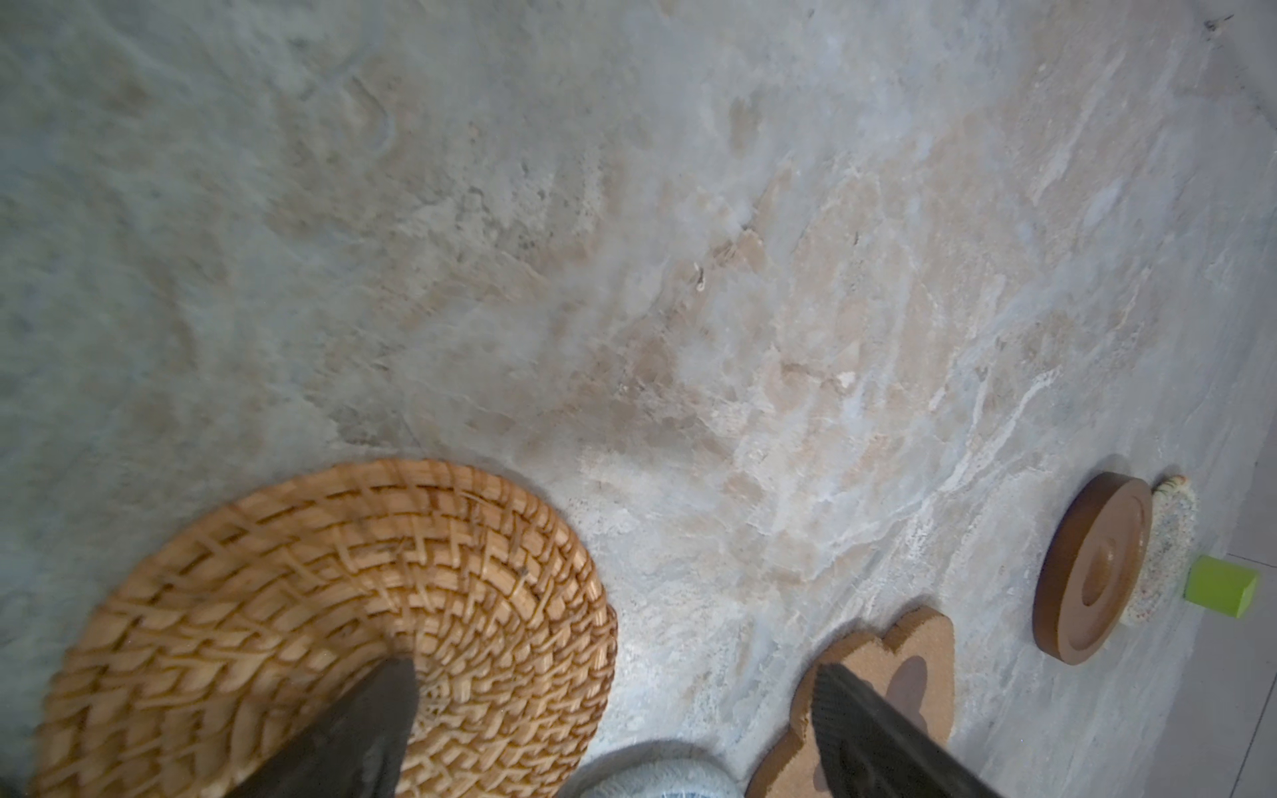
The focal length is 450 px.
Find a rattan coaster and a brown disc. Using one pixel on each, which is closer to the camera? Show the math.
Rattan coaster: pixel (383, 558), depth ≈ 9.1 cm
Brown disc: pixel (1093, 563), depth ≈ 26.3 cm
Compare the depths: 9.1 < 26.3
Closer to the camera: rattan coaster
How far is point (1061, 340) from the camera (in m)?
0.211
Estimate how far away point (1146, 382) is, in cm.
26.7
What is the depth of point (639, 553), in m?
0.125
